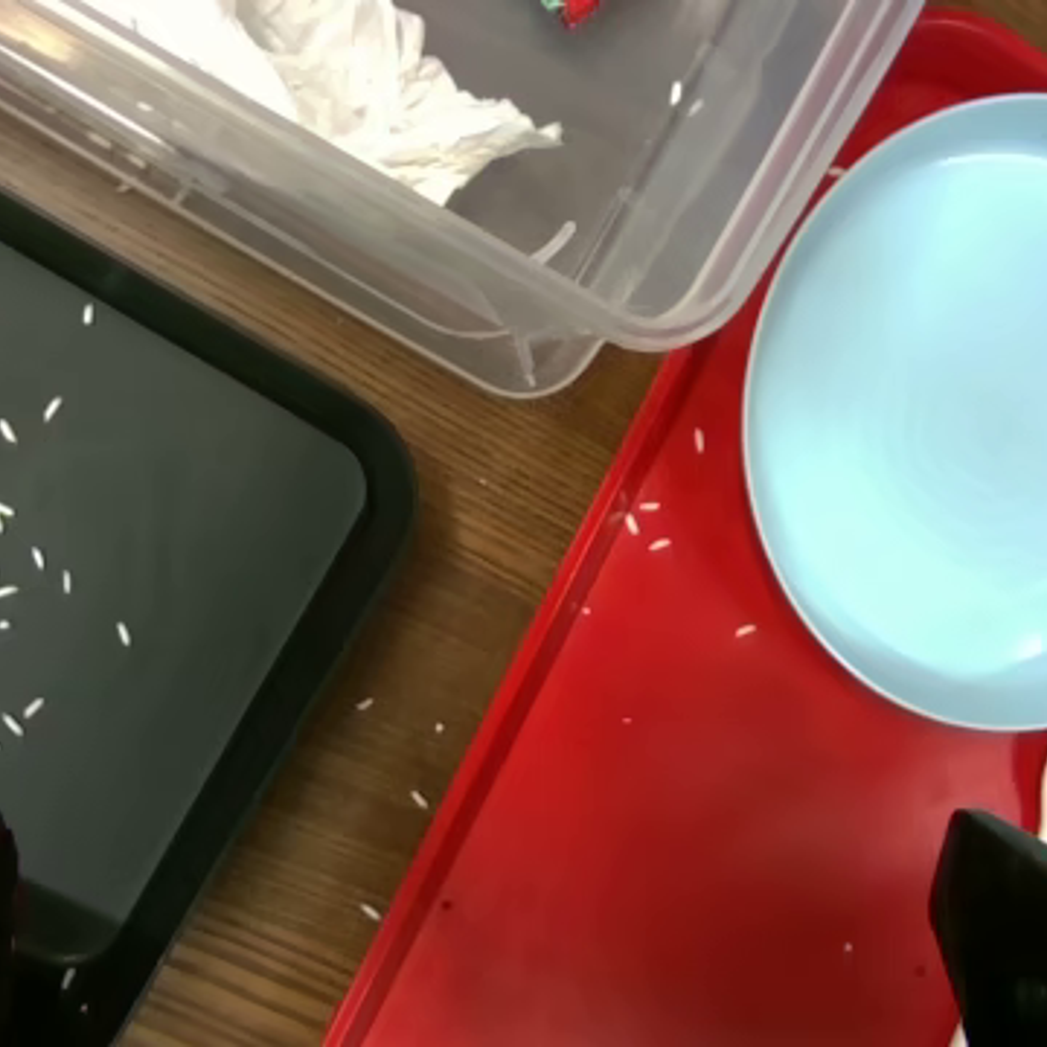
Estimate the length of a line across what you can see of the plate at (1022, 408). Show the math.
Physical span ≈ 18.7 cm
Edges: (1023, 97), (1023, 728)
Apparent span = 728 − 97 = 631 px
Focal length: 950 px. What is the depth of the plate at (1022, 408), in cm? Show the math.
Depth = focal length × physical span ÷ apparent span = 950 × 18.7 ÷ 631 = 28.2 cm
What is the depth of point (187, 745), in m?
0.260
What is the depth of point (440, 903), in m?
0.275
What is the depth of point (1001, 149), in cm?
27.8
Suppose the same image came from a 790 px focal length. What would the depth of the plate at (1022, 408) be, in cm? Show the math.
Depth = focal length × physical span ÷ apparent span = 790 × 18.7 ÷ 631 = 23.4 cm
